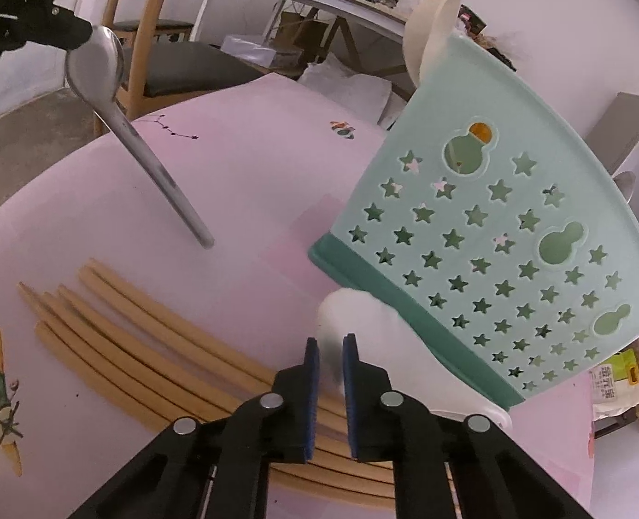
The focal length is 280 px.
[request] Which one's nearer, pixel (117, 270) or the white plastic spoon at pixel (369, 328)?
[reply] Pixel (117, 270).
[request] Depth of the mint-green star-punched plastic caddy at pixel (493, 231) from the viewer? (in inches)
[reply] 4.2 in.
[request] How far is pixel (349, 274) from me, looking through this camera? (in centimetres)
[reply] 15.9 cm.
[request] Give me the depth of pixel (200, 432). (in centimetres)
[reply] 6.2 cm.
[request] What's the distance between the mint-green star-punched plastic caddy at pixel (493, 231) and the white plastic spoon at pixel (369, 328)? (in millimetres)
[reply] 78 mm.
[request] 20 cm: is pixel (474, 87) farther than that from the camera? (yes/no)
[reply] No.
